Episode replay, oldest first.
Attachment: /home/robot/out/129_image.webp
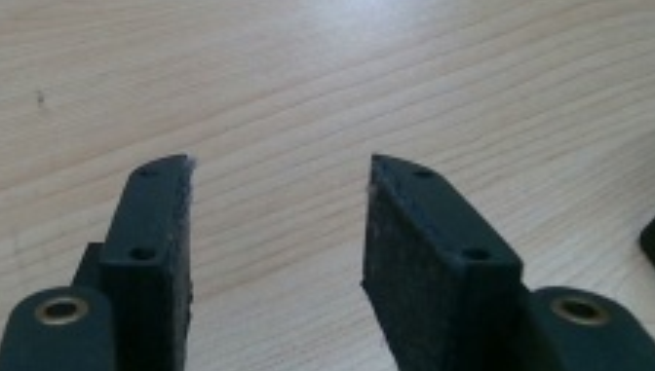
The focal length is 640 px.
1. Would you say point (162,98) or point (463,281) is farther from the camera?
Point (162,98), it's more distant.
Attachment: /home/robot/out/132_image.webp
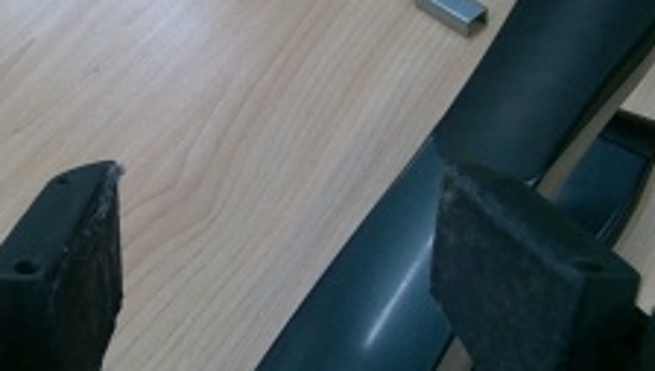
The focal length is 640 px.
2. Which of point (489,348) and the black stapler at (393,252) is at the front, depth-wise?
Point (489,348), it seems.
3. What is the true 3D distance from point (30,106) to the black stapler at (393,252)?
Roughly 10.4in.
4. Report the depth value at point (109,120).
Approximately 12.5in.
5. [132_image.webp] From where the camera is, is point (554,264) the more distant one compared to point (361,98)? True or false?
false
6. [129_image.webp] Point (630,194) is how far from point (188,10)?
About 7.7in, straight-line.
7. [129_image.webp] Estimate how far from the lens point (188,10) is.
Roughly 11.5in.
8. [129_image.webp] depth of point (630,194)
Close to 9.4in.
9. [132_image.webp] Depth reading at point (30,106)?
Maybe 13.2in.
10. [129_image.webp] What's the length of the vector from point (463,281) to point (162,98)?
I'd say 7.9in.
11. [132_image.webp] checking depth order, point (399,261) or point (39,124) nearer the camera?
Pretty sure it's point (399,261).
